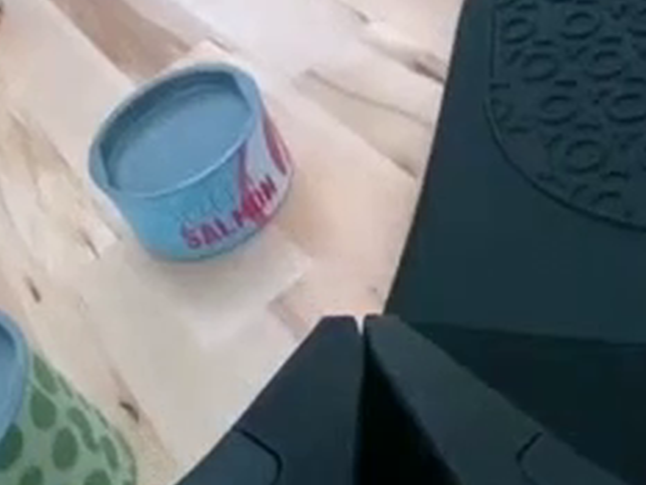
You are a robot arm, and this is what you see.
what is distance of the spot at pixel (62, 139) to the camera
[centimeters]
About 38.8 centimeters
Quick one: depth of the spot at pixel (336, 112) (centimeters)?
About 33.4 centimeters
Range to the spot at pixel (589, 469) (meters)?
About 0.070 meters
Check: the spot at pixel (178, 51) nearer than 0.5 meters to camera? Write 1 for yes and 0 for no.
1
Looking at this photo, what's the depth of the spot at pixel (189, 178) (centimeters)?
About 28.5 centimeters
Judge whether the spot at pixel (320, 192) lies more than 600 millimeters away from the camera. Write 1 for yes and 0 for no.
0
